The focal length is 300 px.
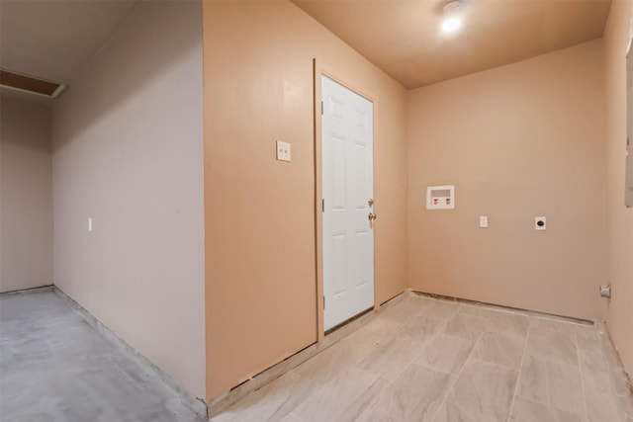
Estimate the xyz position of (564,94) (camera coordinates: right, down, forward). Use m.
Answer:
(2.28, -1.07, 2.76)

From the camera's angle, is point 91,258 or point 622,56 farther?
point 91,258

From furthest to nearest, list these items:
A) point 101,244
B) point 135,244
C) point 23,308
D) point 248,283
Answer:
point 23,308
point 101,244
point 135,244
point 248,283

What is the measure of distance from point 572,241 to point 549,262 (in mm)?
264

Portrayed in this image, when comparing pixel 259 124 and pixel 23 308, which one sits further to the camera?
pixel 23 308

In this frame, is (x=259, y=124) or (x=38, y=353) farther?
(x=38, y=353)

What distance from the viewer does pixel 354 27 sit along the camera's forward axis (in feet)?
7.82

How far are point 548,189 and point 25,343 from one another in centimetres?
471

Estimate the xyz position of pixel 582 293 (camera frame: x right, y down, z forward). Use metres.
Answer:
(2.38, 0.73, 2.69)

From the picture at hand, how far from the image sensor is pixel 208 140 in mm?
1565

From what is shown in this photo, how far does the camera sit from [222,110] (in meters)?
1.63

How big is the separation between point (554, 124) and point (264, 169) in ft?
9.07

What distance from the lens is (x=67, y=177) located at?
348cm

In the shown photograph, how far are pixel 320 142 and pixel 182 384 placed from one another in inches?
70.6

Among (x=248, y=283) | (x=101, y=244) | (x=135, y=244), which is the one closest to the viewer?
(x=248, y=283)

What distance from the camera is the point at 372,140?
9.78ft

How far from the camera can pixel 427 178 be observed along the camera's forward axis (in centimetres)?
356

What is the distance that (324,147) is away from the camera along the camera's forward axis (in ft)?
7.85

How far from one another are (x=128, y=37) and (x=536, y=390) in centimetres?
356

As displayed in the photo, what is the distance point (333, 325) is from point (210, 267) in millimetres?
1286

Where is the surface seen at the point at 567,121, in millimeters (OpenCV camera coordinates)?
(2290, -822, 2746)

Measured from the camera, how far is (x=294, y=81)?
6.87 ft

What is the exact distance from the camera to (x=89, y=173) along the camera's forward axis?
2869 millimetres
